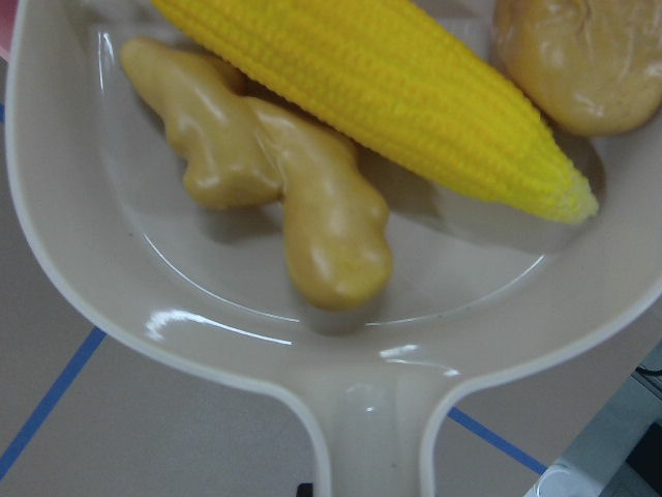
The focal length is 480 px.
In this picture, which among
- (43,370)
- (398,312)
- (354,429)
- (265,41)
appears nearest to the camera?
(354,429)

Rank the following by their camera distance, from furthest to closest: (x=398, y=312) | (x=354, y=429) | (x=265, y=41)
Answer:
(x=398, y=312) → (x=265, y=41) → (x=354, y=429)

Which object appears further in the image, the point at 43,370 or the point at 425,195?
the point at 43,370

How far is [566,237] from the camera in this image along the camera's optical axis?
171mm

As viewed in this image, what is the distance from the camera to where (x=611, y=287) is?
136 millimetres

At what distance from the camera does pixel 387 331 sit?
165mm

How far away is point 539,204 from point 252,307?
0.10 metres

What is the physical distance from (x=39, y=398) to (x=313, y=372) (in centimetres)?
29.9

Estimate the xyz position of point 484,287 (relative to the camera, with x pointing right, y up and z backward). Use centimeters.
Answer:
(5.5, -1.3, -17.2)

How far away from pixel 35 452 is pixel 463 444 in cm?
33.3

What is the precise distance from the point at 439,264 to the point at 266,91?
89mm

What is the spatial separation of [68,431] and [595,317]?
361 mm

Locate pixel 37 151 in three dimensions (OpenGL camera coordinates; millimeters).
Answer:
(-90, 31, -147)

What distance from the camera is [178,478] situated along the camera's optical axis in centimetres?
36.8

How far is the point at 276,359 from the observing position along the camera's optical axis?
141mm

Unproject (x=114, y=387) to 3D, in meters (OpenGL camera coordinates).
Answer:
(-0.157, -0.099, -0.347)

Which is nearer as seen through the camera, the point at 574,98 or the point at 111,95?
the point at 574,98

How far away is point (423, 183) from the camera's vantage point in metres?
0.18

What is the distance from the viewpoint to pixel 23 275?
318 millimetres

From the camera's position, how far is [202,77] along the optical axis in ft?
0.52

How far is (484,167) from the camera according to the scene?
0.505ft

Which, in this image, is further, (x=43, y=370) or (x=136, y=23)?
(x=43, y=370)
